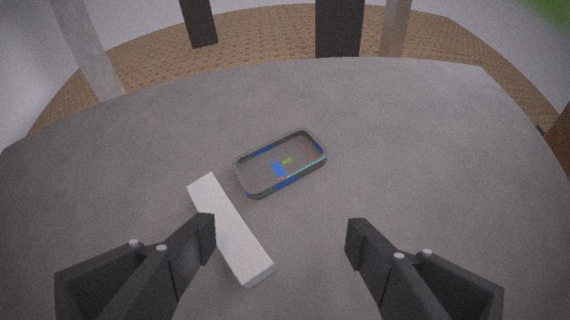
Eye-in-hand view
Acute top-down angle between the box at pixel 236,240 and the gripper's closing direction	52°
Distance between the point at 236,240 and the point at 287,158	10.0 cm
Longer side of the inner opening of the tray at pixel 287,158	8.1 cm
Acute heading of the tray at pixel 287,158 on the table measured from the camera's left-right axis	30°
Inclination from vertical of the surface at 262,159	89°
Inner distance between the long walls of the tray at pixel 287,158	4.1 cm
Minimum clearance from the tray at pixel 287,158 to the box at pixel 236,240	1.6 cm
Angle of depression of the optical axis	52°
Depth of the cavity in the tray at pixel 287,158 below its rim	0.8 cm
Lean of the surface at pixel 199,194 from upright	90°
